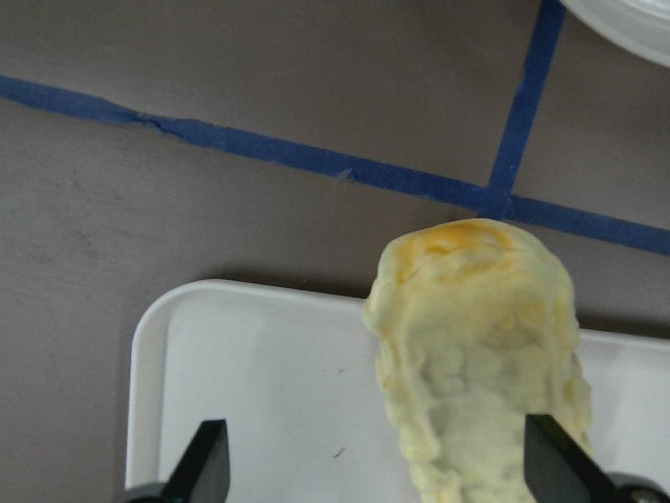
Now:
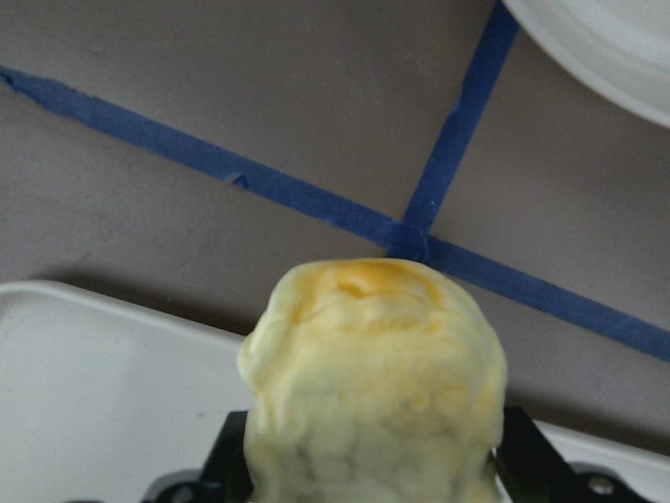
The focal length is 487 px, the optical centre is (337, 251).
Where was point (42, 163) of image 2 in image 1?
[191, 187]
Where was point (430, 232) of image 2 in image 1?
[512, 191]
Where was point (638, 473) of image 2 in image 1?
out of view
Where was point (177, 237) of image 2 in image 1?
[306, 229]
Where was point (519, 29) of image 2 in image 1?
[567, 14]
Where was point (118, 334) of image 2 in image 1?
[269, 314]
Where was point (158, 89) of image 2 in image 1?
[277, 112]
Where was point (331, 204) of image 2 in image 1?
[427, 182]
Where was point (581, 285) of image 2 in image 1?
[644, 216]
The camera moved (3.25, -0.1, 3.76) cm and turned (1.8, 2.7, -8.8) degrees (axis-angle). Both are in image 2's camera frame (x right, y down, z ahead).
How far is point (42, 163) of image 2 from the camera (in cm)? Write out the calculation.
In image 1: (191, 187)
Lens distortion: small
With the camera's turn undone = (191, 187) rotated by (-1.8, -2.7, 8.8) degrees = (177, 178)
Parallax in x = 177 - 42 = 135 px
Pixels from centre = 177 - 337 = -160 px
Depth = (focal length × move right - pixels from centre × move ahead) / parallax = (487 × 3.25 - (-160) × 3.76) / 135 = (1582.75 - (-601.6)) / 135 = 2184.35 / 135 = 16.2 cm
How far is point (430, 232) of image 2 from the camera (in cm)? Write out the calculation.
In image 1: (512, 191)
Lens distortion: small
With the camera's turn undone = (512, 191) rotated by (-1.8, -2.7, 8.8) degrees = (492, 232)
Parallax in x = 492 - 430 = 62 px
Pixels from centre = 492 - 337 = 155 px
Depth = (focal length × move right - pixels from centre × move ahead) / parallax = (487 × 3.25 - 155 × 3.76) / 62 = (1582.75 - 582.8) / 62 = 999.95 / 62 = 16.1 cm
